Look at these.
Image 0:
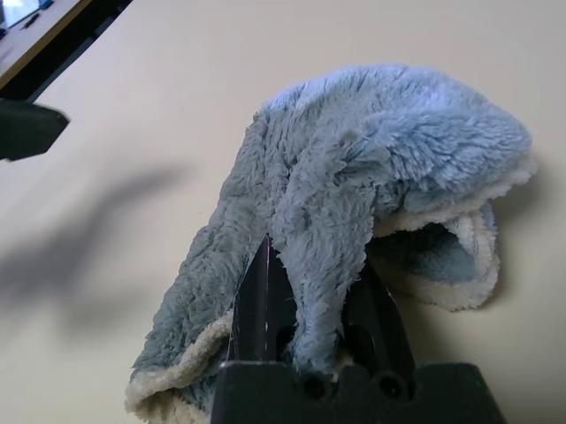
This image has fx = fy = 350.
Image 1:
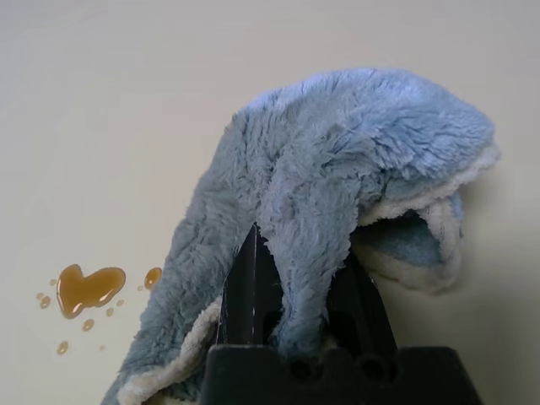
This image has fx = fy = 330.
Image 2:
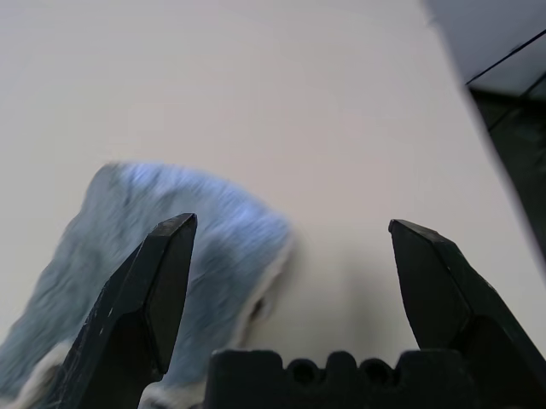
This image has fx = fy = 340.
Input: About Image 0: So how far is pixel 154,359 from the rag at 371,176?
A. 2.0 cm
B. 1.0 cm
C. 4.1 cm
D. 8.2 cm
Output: D
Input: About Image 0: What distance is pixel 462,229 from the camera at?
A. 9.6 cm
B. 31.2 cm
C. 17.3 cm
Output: A
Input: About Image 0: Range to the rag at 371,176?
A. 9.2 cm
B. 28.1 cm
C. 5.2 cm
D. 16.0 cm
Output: A
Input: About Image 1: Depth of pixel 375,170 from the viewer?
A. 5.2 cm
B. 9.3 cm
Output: B
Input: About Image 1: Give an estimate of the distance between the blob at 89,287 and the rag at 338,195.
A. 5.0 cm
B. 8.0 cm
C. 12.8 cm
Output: C
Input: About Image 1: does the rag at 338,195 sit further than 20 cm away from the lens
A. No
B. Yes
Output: A
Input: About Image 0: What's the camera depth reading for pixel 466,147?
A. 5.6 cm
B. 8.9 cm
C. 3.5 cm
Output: B
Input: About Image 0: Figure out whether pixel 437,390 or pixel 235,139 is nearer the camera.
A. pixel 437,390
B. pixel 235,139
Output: A
